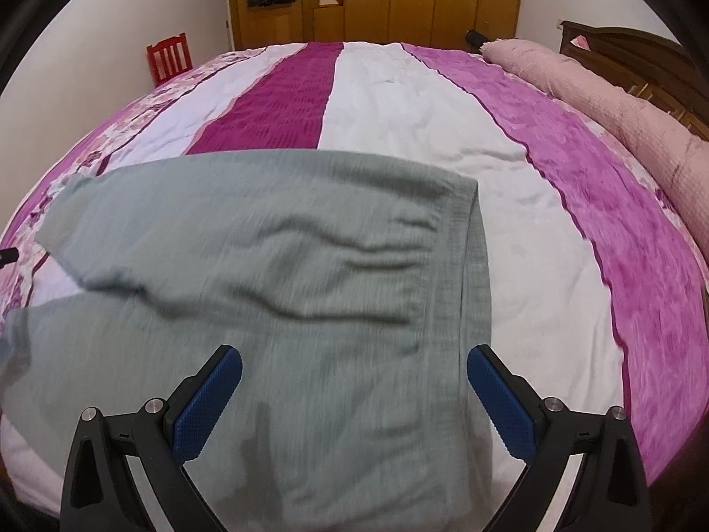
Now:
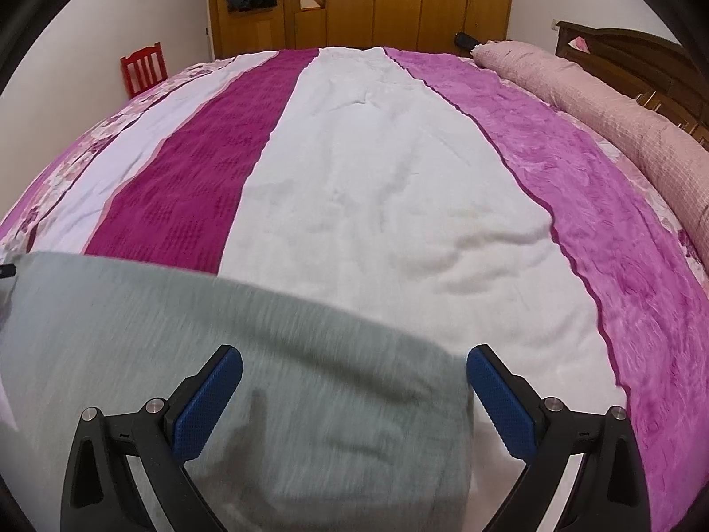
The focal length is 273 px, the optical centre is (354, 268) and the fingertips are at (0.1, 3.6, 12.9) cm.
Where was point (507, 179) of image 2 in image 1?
[496, 132]
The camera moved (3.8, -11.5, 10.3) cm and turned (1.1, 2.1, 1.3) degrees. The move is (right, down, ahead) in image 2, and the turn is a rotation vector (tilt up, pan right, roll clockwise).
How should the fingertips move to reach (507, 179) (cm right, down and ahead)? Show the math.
Same point in image 1: (496, 132)
Lens distortion: too large to triangulate
Depth ≈ 25.0 cm
Right of the camera ≈ 16.5 cm
Down from the camera ≈ -9.7 cm
From the fingertips = (right, down, depth) − fingertips = (16.5, -9.7, 25.0) − (0.1, 3.6, 12.9) = (16.4, -13.3, 12.1) cm
Would the fingertips close on that exact spot? no
